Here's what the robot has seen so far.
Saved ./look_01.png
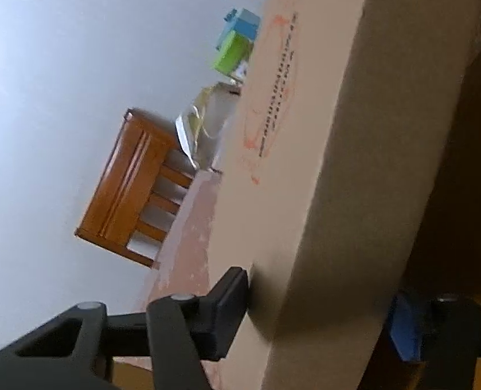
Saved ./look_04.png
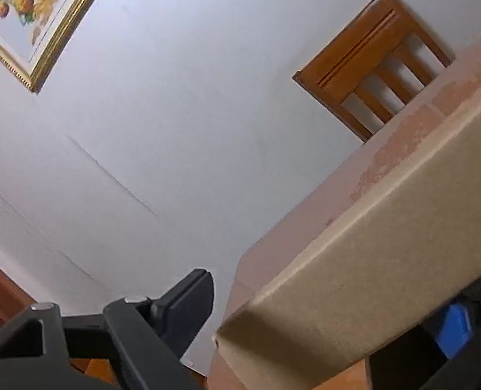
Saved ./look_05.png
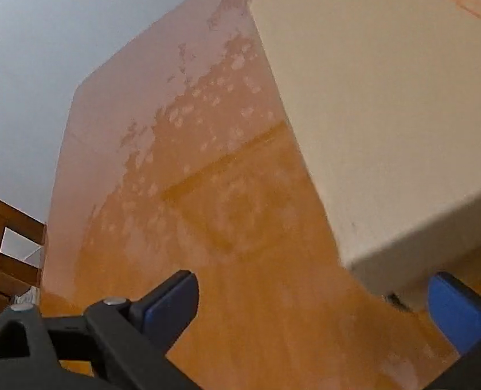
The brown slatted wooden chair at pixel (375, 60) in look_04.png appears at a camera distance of 1.112m.
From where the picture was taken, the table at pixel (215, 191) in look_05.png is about 0.366m away.
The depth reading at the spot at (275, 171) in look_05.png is 0.339m.
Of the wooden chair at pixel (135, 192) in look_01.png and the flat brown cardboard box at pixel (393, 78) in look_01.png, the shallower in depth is the flat brown cardboard box.
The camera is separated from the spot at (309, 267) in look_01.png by 0.108m.
